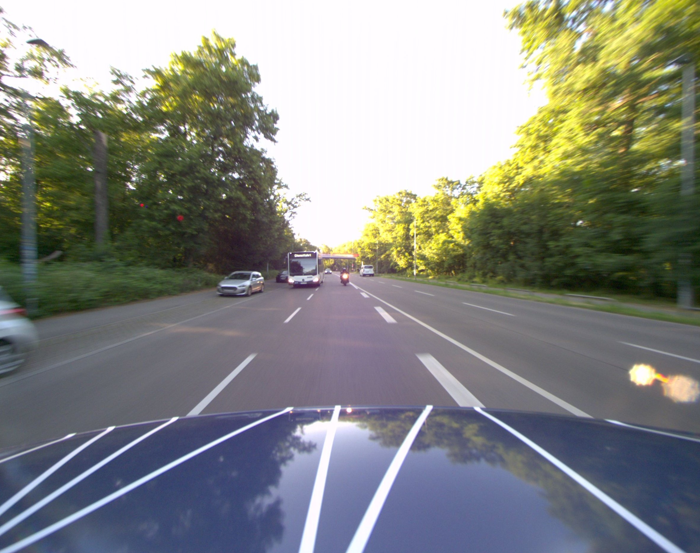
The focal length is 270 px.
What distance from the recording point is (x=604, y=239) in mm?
13647

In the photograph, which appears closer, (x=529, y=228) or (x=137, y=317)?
(x=137, y=317)

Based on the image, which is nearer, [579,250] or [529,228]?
[579,250]

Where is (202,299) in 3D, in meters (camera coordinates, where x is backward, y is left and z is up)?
(-14.64, 8.20, -1.24)

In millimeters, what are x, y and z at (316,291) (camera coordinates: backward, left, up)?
(-19023, 2446, -1072)

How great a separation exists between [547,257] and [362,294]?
1135 centimetres

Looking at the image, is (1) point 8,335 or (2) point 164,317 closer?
(1) point 8,335

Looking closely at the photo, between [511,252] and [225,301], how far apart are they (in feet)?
68.7

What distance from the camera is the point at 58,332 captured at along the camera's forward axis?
710cm

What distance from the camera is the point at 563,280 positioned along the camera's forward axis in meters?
16.5

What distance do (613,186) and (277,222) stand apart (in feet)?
69.0

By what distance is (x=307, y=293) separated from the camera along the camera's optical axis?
18169 millimetres

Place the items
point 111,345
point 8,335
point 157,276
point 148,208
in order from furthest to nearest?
1. point 148,208
2. point 157,276
3. point 111,345
4. point 8,335

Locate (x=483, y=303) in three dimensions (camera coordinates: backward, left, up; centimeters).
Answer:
(-1184, -566, -114)

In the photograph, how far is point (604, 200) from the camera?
12.7 m

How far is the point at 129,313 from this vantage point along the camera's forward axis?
10.0 m

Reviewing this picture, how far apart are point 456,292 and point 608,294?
725 centimetres

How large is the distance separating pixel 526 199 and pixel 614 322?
39.5ft

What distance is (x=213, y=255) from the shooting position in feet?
83.1

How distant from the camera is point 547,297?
14748 mm

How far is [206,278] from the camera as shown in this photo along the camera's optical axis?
20087 millimetres

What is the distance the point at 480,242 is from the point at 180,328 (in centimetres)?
2053

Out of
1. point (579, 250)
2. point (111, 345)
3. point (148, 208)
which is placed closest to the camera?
point (111, 345)
